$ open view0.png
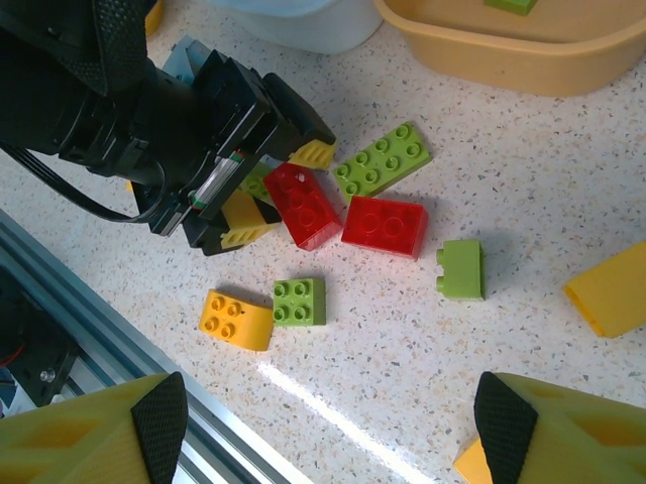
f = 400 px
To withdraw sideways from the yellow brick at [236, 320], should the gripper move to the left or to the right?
right
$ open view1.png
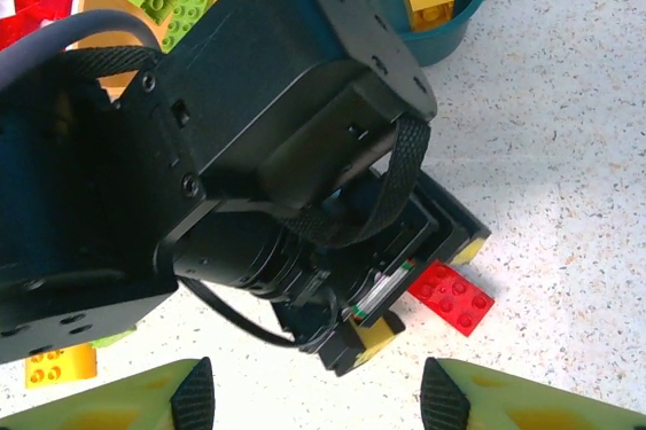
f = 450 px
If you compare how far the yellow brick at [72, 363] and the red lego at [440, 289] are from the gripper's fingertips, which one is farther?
the yellow brick
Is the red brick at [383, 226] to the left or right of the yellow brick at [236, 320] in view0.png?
right
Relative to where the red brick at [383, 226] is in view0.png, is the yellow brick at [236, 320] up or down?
down
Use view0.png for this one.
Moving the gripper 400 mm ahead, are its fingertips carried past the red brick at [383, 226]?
yes
